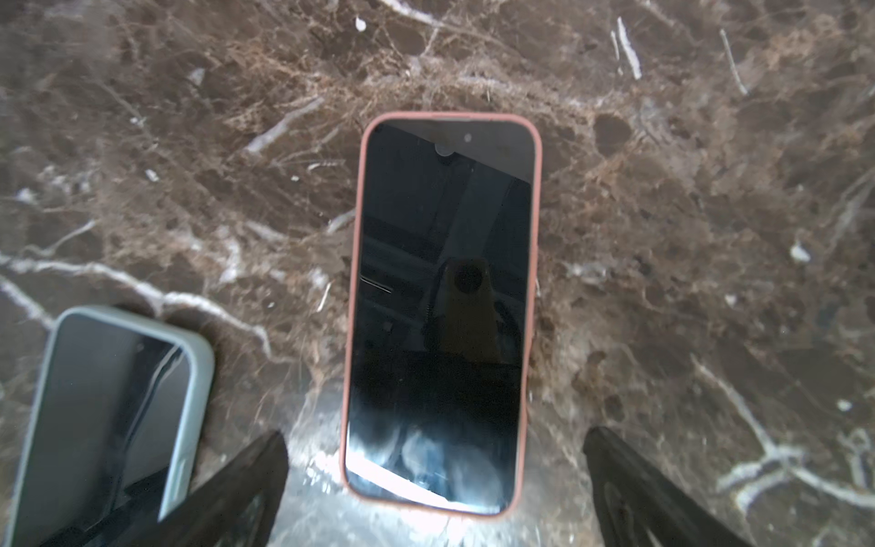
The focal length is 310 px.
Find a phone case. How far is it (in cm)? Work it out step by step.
Location: (481, 116)
Edges: (349, 307), (533, 318)
Span in pixels = √((533 − 349)² + (318 − 307)²) = 184 px
Actual span ≈ 8.0 cm
Depth = focal length × actual span ÷ span in pixels = 310 × 8.0 ÷ 184 = 13.5 cm
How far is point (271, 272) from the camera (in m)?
0.140
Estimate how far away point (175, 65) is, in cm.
14.9
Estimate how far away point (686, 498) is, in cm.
11.3
